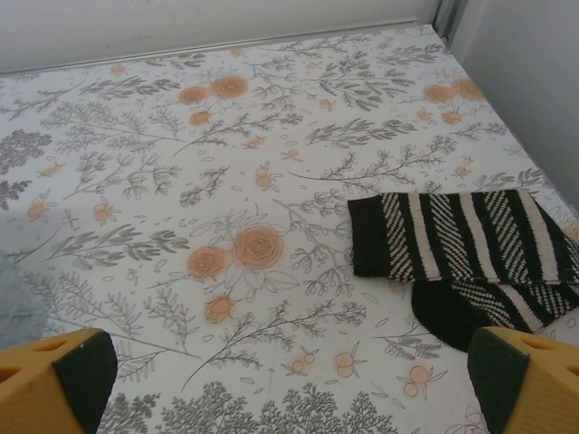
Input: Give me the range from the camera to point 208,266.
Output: 27.2 centimeters
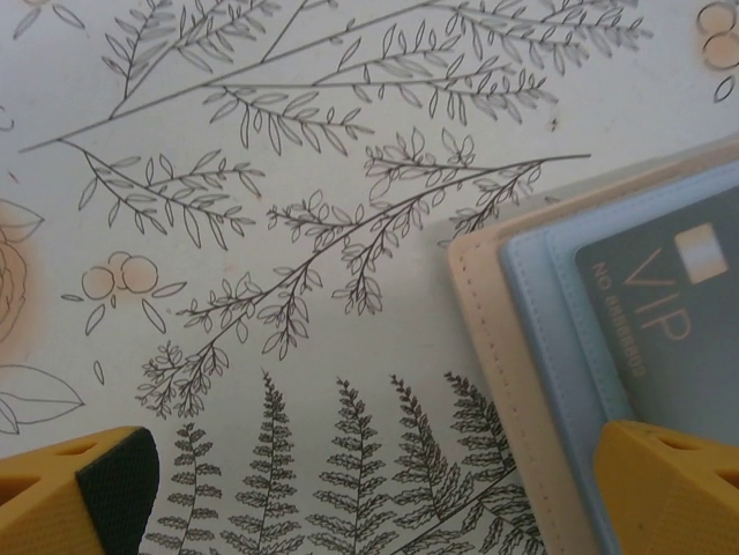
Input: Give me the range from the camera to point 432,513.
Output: 10.7 centimeters
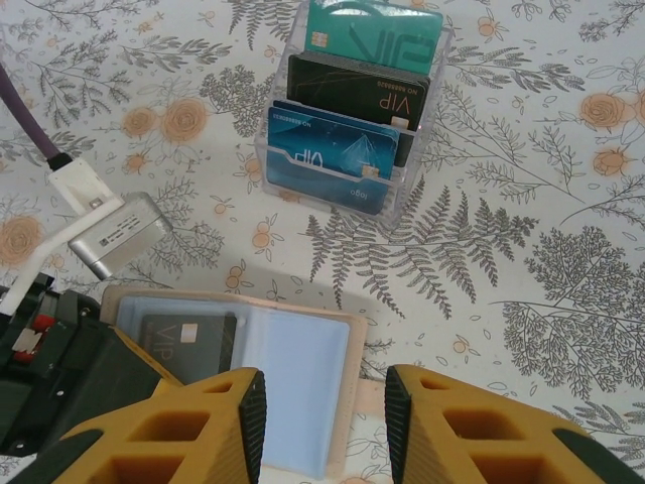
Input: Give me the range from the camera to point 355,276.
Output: 27.9 centimeters
